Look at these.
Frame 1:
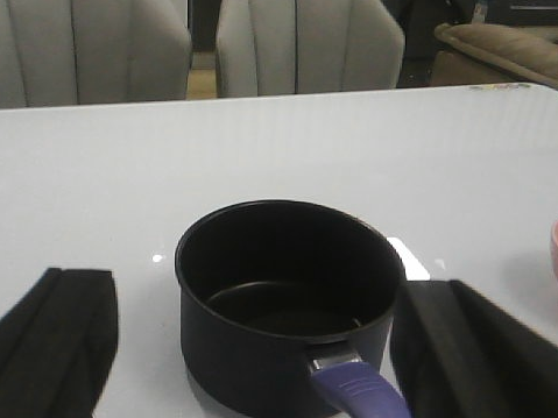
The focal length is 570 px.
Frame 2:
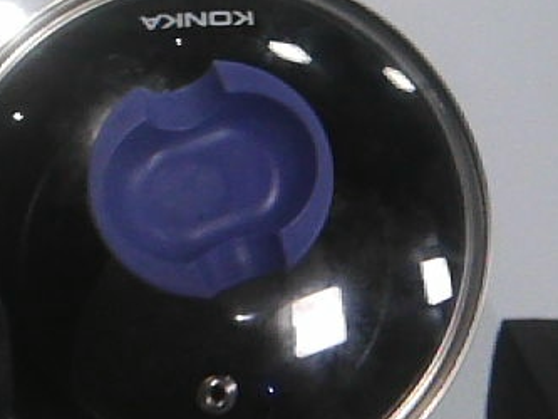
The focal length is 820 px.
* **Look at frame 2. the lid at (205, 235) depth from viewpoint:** 7.7 inches
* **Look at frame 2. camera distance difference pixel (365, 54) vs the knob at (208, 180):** 2.2 inches
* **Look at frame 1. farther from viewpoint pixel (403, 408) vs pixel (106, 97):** Pixel (106, 97)
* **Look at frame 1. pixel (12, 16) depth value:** 44.9 inches
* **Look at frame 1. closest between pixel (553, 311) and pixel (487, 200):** Pixel (553, 311)
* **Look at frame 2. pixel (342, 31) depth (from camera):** 10.1 inches
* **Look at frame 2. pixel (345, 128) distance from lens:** 9.7 inches
